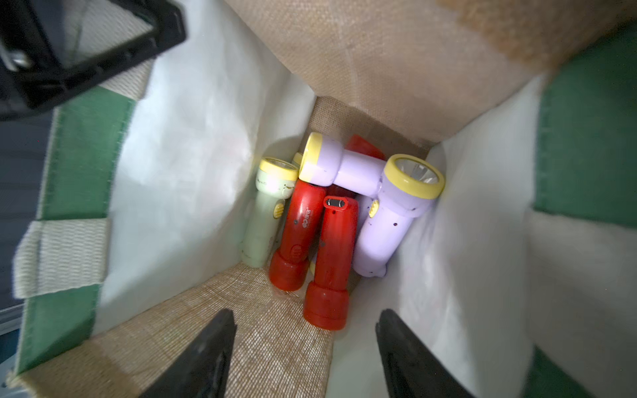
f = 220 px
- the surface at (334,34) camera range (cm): 11
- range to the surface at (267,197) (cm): 24
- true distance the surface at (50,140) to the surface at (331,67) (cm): 15
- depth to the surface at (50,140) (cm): 10
